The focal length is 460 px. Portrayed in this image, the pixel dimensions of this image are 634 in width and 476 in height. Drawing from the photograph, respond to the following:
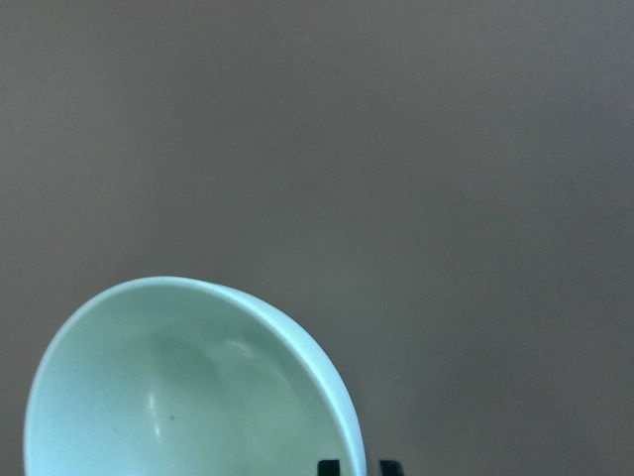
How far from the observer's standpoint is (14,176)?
25.3 cm

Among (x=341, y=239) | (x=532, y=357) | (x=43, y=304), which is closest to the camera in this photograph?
(x=532, y=357)

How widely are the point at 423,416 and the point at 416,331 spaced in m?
0.033

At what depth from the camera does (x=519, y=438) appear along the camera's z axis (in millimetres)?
168

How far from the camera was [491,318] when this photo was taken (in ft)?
0.560

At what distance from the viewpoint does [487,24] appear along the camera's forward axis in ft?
0.558

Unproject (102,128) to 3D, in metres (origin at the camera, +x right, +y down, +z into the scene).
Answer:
(-0.109, -0.055, 0.232)

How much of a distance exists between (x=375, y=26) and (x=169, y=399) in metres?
0.179

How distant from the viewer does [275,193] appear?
200 mm

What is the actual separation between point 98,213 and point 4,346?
0.101 meters

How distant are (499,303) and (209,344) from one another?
4.64 inches

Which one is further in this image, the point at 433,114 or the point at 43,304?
the point at 43,304

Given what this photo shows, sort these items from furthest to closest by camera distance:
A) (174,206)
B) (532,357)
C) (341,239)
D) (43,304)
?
(43,304) > (174,206) > (341,239) > (532,357)

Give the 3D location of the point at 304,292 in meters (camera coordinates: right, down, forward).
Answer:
(-0.006, 0.024, 0.195)

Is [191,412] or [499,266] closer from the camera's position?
[499,266]

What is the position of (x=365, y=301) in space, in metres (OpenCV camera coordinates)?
(0.019, 0.027, 0.187)

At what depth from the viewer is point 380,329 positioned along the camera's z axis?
185mm

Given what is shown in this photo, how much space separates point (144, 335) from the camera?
0.187 metres

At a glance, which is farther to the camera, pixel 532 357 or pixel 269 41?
pixel 269 41

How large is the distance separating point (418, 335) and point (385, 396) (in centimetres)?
2.8

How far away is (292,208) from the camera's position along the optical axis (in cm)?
19.7

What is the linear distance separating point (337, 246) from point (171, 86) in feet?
0.365

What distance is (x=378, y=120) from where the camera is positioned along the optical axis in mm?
184
